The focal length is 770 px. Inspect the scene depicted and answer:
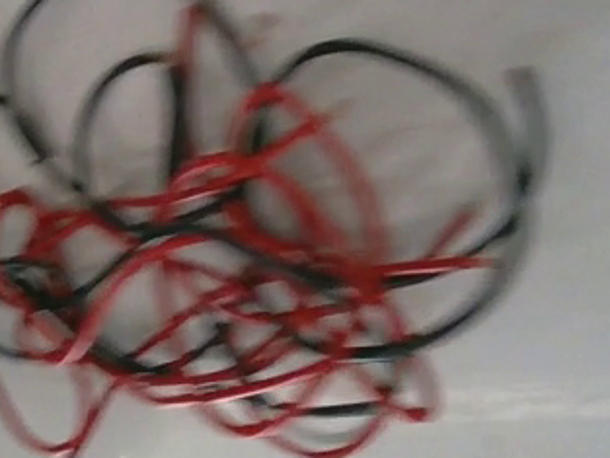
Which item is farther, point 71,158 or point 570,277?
point 71,158

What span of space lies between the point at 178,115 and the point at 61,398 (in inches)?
4.57

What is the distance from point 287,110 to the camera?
0.21 meters

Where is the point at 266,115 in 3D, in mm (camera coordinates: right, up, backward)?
(-11, 31, -216)

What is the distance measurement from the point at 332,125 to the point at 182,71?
0.05 m

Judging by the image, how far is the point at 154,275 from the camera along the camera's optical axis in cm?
24.1

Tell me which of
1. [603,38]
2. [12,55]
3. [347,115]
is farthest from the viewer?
[12,55]

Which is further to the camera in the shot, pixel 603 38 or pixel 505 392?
pixel 505 392

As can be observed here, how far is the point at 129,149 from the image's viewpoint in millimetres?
233

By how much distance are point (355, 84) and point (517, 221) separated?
55mm

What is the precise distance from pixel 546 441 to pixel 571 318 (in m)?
0.04

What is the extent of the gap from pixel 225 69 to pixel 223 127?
16mm

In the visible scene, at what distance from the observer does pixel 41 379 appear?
267 millimetres

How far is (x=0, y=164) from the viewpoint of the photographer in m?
0.25

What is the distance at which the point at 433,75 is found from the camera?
7.97 inches

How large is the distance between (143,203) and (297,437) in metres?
0.09

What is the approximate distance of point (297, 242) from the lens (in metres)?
0.22

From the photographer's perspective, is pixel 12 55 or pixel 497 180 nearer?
pixel 497 180

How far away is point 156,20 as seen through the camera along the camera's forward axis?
22.1cm

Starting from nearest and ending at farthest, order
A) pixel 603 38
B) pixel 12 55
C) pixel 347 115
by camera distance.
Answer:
pixel 603 38 → pixel 347 115 → pixel 12 55

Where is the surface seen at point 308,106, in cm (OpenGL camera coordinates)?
(0.1, 3.3, -21.4)

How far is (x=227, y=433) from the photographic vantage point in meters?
0.25

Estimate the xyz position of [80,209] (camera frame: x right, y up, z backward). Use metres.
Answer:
(-0.072, 0.006, -0.241)
